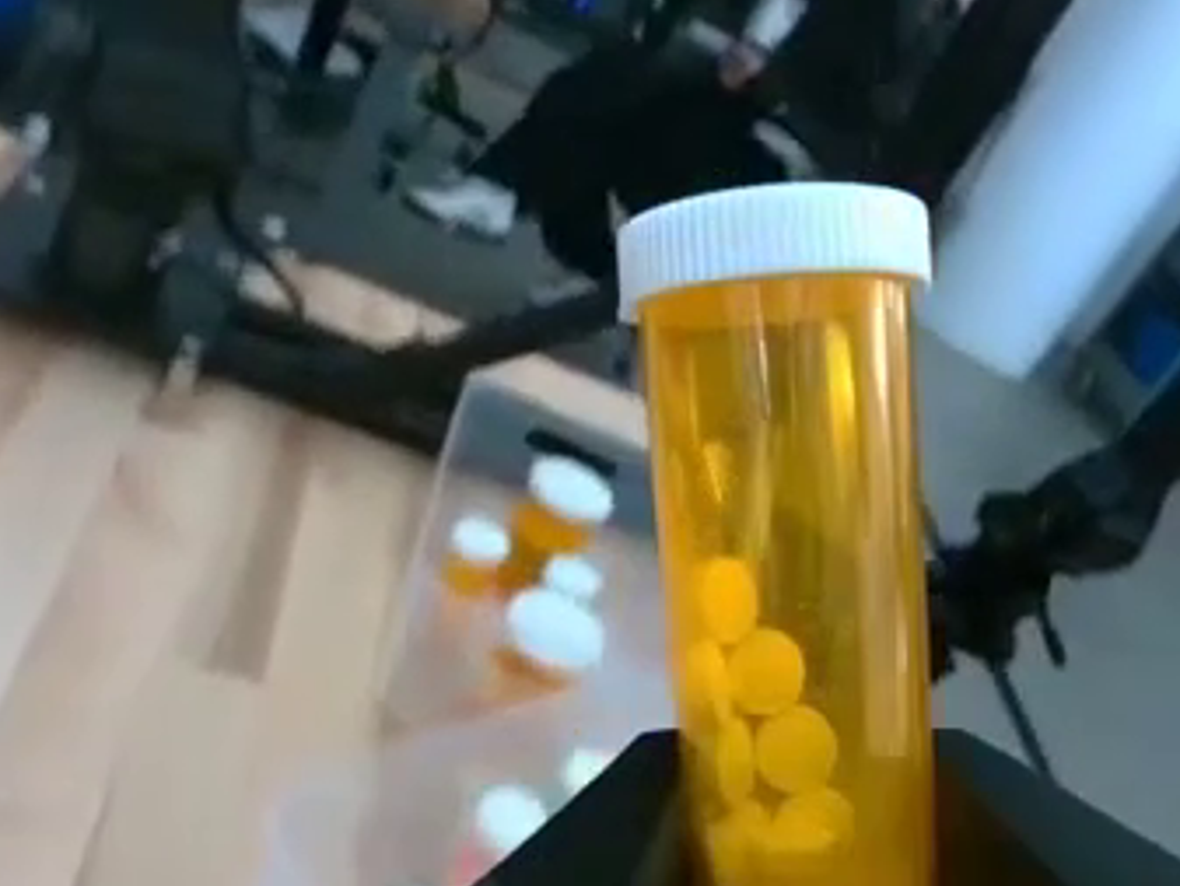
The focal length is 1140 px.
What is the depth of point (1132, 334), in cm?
485.3
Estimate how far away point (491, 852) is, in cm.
40.1
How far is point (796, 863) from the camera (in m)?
0.100
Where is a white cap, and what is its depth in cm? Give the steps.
Pixel: (772, 239)
Edge pixels: (618, 262), (927, 223)
Size in pixels = √((927 − 618)² + (262 − 223)²) = 311 px
Physical size ≈ 2.7 cm
Depth = focal length × physical size ÷ size in pixels = 1140 × 2.7 ÷ 311 = 9.9 cm
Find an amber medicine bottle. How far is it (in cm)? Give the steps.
Pixel: (789, 611)
Edge pixels: (662, 579), (921, 576)
Size in pixels = √((921 − 662)² + (579 − 576)²) = 259 px
Physical size ≈ 2.3 cm
Depth = focal length × physical size ÷ size in pixels = 1140 × 2.3 ÷ 259 = 10.1 cm
